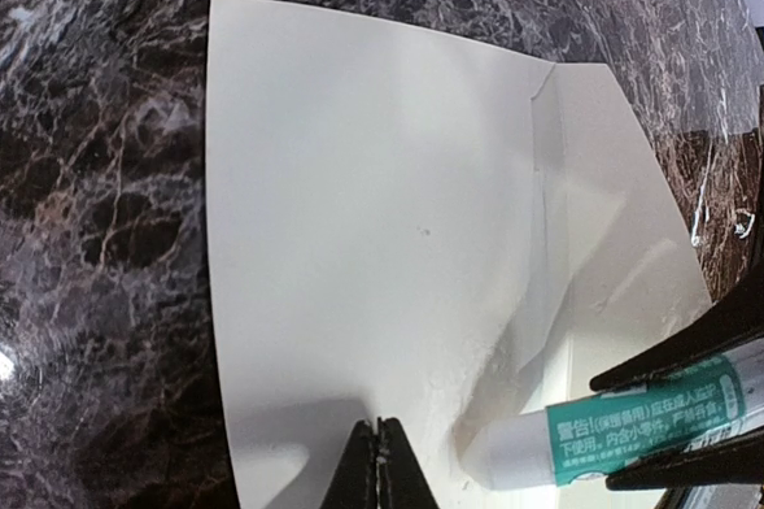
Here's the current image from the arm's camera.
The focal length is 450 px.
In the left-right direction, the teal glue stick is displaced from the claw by 8 centimetres right.
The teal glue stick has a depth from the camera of 7 centimetres.
